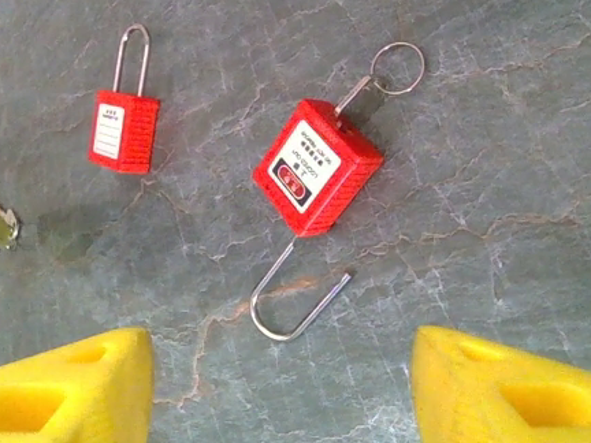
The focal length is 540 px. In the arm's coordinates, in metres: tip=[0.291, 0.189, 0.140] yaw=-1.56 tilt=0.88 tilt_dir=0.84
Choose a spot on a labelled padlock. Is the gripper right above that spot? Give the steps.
Labelled padlock: at (125, 121)
Where the gripper would land: (518, 277)
Gap right in the picture ≈ -0.204 m
Gap up in the picture ≈ 0.072 m
Picture right, in the arm's axes = (cos(yaw), sin(yaw)) = (cos(-1.56), sin(-1.56)) = (0.011, -1.000)
Picture up, in the arm's axes = (-sin(yaw), cos(yaw)) = (1.000, 0.011)
Move = gap right × picture right + gap up × picture up = -0.204 × (0.011, -1.000) + 0.072 × (1.000, 0.011) = (0.070, 0.205) m
Target = tip + move = (0.291, 0.189) + (0.070, 0.205) = (0.361, 0.394) m
Distance to move = √(0.070² + 0.205²) = 0.217 m
Lined up (within 0.02 m)? 0.217 ≥ 0.02, so no
